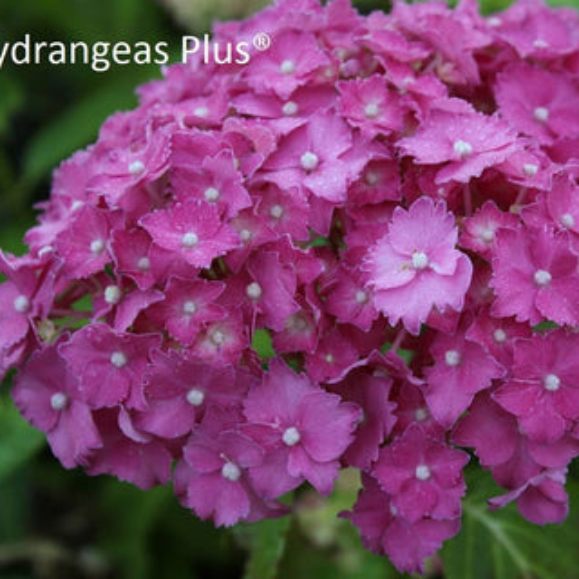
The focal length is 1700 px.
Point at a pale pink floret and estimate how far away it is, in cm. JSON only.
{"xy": [418, 265], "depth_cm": 45.3}
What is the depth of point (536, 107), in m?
0.501
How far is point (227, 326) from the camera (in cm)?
45.9
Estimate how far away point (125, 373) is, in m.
0.462
